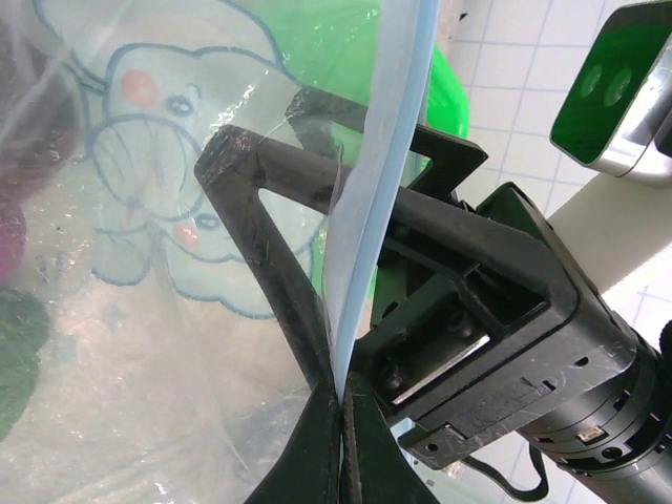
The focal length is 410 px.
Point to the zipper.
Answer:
(390,158)

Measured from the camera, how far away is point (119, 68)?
28.0cm

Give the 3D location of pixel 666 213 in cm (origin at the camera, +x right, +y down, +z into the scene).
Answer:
(9.4, -1.1, 11.5)

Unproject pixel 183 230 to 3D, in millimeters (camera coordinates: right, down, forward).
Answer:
(-114, -18, 310)

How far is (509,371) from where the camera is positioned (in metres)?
0.10

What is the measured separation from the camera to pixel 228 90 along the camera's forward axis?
323 mm

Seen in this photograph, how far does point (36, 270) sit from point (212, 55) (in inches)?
7.84

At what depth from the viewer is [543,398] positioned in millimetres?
103

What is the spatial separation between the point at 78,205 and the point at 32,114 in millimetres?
59

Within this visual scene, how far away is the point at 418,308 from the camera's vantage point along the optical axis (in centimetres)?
11.2

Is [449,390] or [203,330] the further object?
[203,330]

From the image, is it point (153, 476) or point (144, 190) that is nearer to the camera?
point (144, 190)

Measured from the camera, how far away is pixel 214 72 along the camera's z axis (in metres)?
0.32

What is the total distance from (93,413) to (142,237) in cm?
13.0

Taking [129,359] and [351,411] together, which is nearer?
[351,411]

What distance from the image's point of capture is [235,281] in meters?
0.33

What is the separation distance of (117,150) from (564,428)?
303mm

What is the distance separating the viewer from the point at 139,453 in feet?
1.03
